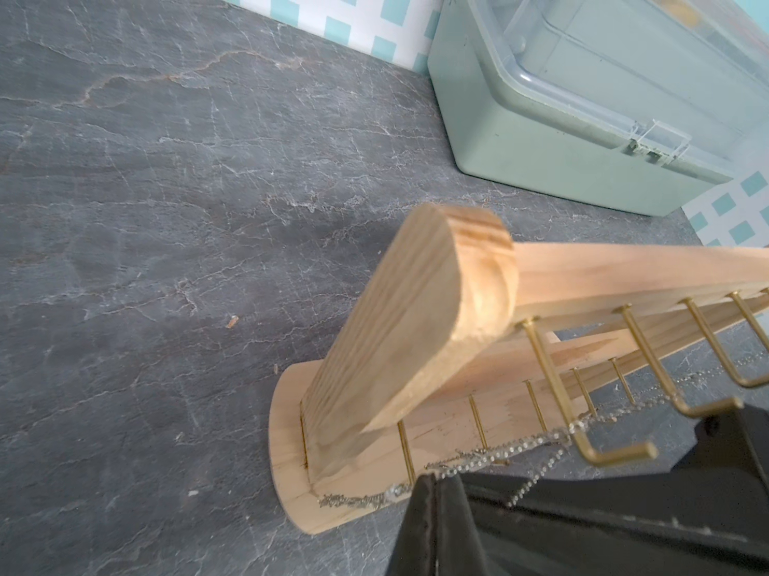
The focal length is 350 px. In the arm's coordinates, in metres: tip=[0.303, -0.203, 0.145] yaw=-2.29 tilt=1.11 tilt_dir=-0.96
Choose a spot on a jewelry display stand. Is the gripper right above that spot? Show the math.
Jewelry display stand: pixel (407, 322)
Where the gripper would land: (338, 523)
Offset right in the image ~ -0.025 m (as if seen from straight overhead; perspective puts the point's pixel right of the landing spot)
Offset up in the image ~ 0.025 m
Image right, in the arm's axes = (cos(yaw), sin(yaw)) = (cos(-2.29), sin(-2.29)) = (-0.659, -0.752)
Image up, in the arm's axes = (-sin(yaw), cos(yaw)) = (0.752, -0.659)
Move = offset right * image right + offset up * image up = -0.025 * (-0.659, -0.752) + 0.025 * (0.752, -0.659) = (0.035, 0.002) m
Target = tip + move = (0.303, -0.203) + (0.035, 0.002) = (0.338, -0.201) m
Distance to move = sqrt(0.035**2 + 0.002**2) = 0.035 m
Lined up (within 0.02 m)? 0.035 >= 0.02, so no
